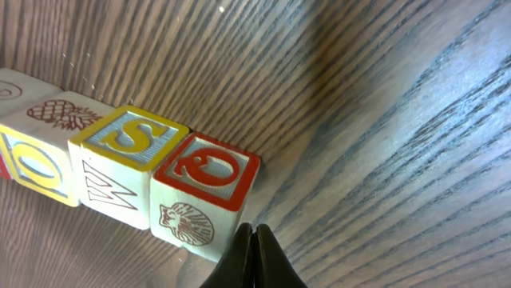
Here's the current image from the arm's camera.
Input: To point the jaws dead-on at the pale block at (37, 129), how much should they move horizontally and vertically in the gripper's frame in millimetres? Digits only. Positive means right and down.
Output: -75, -38
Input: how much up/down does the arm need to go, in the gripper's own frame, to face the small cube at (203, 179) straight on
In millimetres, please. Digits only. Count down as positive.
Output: -25
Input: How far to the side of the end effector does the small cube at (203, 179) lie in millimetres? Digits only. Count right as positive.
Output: -16
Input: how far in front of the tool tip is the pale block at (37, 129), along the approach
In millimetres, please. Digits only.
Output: 11
